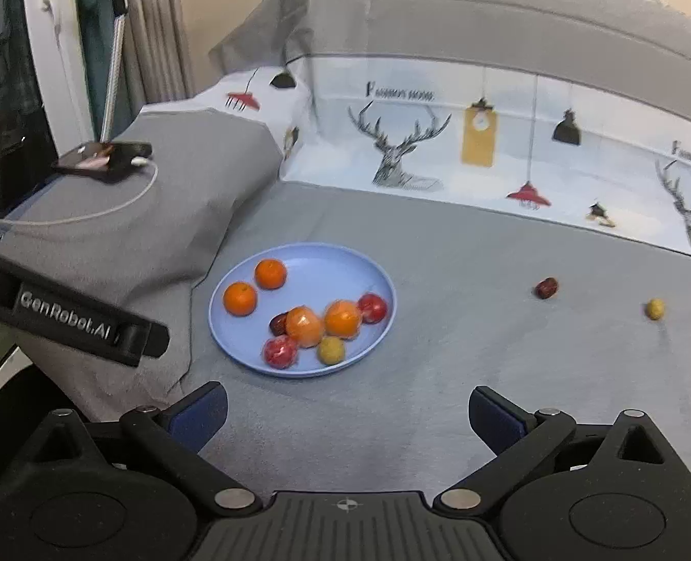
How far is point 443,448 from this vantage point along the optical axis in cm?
28.4

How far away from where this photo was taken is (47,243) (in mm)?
289

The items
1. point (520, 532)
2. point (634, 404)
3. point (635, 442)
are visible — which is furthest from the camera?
point (634, 404)

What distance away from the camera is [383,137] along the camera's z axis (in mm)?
688

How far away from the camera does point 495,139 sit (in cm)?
62.3

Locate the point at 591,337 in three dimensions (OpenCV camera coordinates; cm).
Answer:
(27.6, 6.1, 36.4)

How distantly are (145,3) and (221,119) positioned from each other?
0.612 meters

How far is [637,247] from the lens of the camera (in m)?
0.486

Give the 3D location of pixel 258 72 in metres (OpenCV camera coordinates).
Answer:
(-0.178, -0.429, 0.692)

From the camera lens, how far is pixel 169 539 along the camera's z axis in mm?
42

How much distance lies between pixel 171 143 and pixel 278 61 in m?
0.415

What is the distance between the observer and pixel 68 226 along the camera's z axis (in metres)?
0.309

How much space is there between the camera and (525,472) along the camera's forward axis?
6.2 centimetres

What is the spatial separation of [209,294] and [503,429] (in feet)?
1.296

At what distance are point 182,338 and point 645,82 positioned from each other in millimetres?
838

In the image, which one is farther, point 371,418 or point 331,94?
point 331,94

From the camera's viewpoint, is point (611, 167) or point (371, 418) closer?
point (371, 418)

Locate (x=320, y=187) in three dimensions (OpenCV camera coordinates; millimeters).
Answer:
(-43, -158, 638)

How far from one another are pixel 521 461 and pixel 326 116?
0.731 m

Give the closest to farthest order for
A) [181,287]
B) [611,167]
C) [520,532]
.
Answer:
[520,532], [181,287], [611,167]

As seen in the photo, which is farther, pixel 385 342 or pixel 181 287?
pixel 181 287

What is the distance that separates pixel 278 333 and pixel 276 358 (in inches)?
1.58

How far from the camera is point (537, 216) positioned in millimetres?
555
